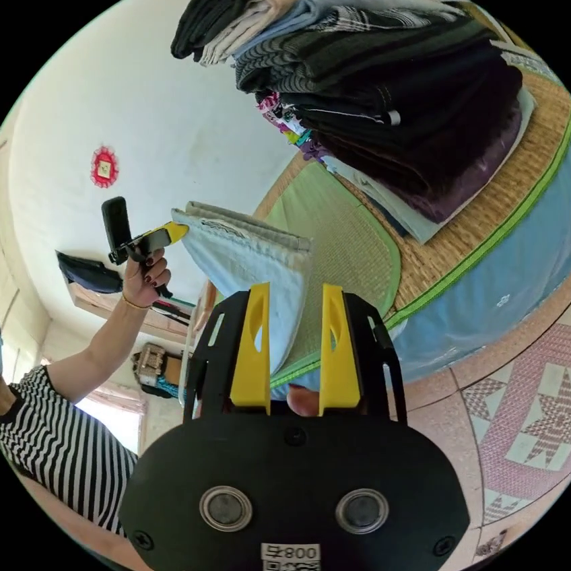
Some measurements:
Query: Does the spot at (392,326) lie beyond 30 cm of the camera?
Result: no
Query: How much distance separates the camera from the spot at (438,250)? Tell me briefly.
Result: 16.2 cm, roughly.
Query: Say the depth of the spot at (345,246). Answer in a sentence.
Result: The depth is 30.4 cm.
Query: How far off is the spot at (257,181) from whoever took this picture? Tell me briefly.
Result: Depth: 87.3 cm.
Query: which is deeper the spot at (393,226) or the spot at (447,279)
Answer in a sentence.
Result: The spot at (393,226) is farther.
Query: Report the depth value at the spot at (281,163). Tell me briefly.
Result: Maybe 81.4 cm.
